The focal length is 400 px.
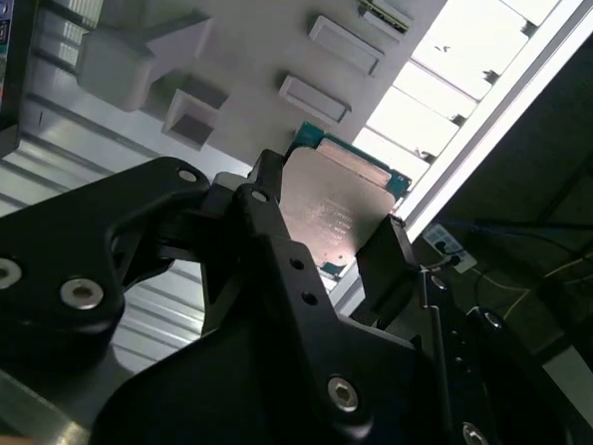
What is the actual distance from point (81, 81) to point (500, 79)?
0.29m

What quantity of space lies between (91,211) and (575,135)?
139.5 cm

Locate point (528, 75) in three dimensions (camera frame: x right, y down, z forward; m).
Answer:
(0.183, -0.116, 0.304)

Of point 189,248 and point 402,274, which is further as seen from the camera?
point 402,274

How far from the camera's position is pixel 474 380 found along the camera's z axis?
0.08 meters

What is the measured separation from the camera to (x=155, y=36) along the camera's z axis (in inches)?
8.01

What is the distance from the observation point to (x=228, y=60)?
1.001ft

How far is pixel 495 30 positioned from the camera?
28.9 centimetres

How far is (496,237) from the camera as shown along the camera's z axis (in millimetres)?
1318

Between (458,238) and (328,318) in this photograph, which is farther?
(458,238)

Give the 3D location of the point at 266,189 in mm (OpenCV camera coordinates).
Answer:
(-9, -10, 114)

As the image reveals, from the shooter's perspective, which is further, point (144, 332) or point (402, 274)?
point (144, 332)

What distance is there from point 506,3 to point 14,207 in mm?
475

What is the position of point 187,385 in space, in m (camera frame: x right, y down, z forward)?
(-0.017, 0.025, 0.061)

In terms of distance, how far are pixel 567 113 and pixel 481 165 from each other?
0.875 feet

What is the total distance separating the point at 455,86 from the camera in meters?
0.31

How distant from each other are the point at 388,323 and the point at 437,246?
1317mm

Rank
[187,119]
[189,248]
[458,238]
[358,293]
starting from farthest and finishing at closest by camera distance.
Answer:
1. [458,238]
2. [358,293]
3. [187,119]
4. [189,248]

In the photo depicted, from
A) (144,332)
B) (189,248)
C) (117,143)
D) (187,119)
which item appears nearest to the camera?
(189,248)

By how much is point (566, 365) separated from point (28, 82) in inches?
76.52

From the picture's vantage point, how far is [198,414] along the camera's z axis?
0.06 m

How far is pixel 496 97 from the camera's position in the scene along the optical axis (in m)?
0.31

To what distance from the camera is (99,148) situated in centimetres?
35.8
